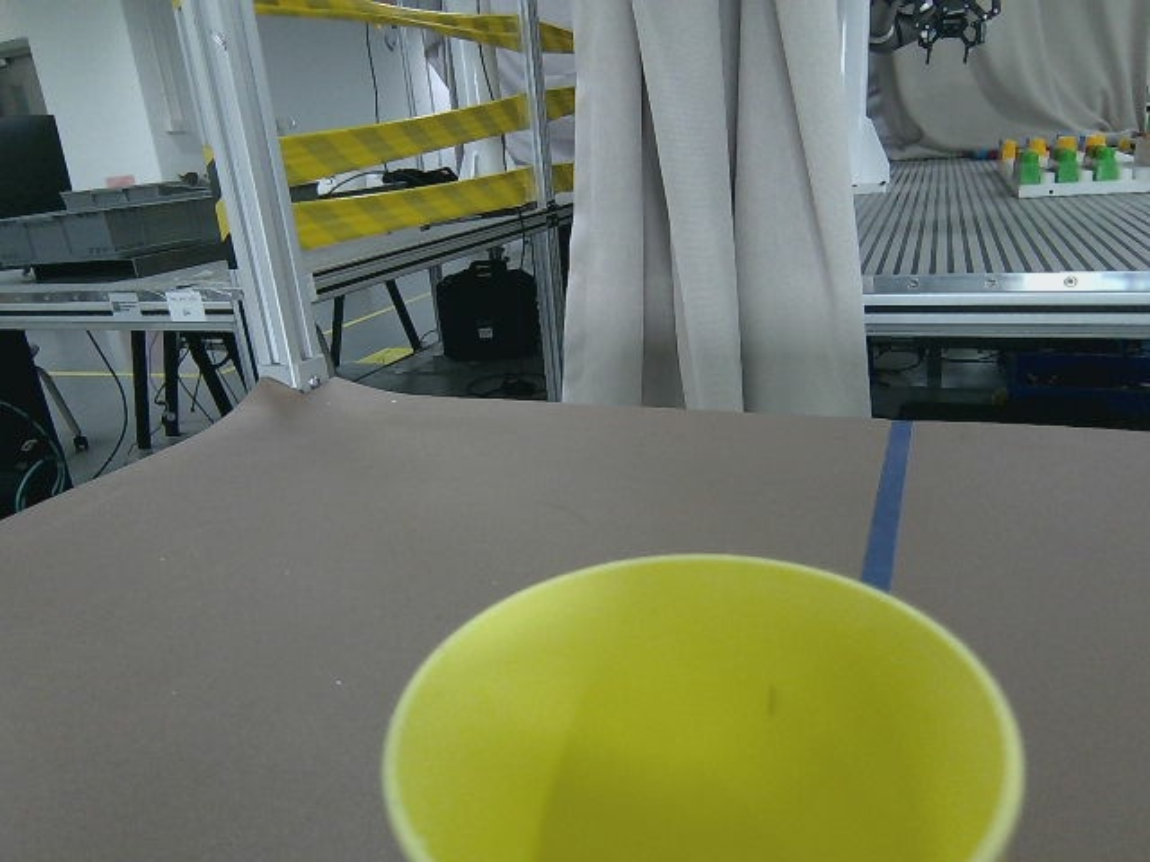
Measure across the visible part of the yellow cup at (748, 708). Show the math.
Actual size ≈ 7.4 cm
Edge pixels: (398, 708), (1008, 708)
Size in the image = 1008 − 398 = 610 px
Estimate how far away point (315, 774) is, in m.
0.225
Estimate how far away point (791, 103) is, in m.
0.841
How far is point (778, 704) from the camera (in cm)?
13.8
